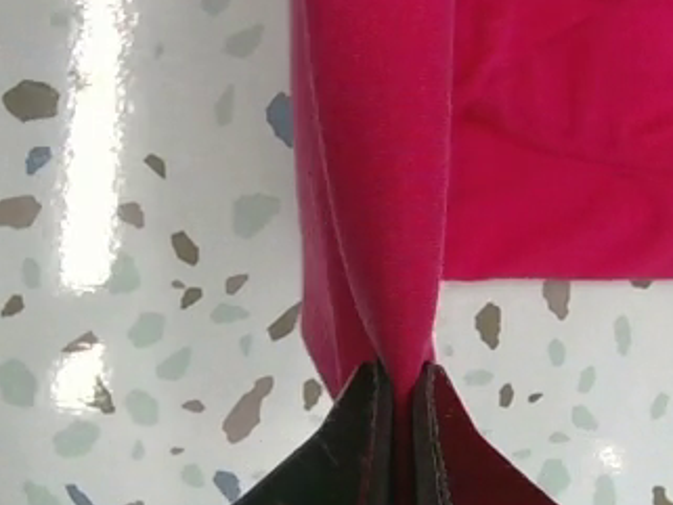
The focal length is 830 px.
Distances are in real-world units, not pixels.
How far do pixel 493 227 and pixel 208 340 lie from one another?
0.119 m

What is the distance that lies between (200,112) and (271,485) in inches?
9.24

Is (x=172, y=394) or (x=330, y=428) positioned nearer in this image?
(x=330, y=428)

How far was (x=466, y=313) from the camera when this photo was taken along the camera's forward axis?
0.329m

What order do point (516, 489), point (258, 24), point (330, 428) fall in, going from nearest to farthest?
point (516, 489) → point (330, 428) → point (258, 24)

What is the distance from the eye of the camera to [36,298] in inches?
12.53

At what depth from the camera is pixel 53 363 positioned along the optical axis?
32.3cm

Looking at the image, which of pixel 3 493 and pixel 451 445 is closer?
pixel 451 445

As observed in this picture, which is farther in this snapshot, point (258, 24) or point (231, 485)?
point (231, 485)

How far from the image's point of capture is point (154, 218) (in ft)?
1.034

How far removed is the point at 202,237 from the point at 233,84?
58 millimetres

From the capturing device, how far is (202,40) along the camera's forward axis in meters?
0.304

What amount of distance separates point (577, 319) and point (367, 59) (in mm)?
219

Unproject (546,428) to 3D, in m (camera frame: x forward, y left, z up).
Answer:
(0.340, -0.088, -0.074)

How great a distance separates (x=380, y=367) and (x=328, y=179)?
0.113 ft

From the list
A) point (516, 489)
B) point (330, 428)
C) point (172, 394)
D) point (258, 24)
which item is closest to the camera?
point (516, 489)

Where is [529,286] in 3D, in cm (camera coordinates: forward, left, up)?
(32.8, -7.8, -1.4)

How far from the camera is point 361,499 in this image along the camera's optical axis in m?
0.085

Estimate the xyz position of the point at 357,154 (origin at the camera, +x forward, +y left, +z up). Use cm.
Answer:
(14.6, -0.4, 1.7)

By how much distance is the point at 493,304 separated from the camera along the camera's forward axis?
32.8 cm

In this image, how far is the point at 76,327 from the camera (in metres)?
0.321

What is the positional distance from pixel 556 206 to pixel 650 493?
0.452 ft

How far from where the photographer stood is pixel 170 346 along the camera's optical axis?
0.325 meters
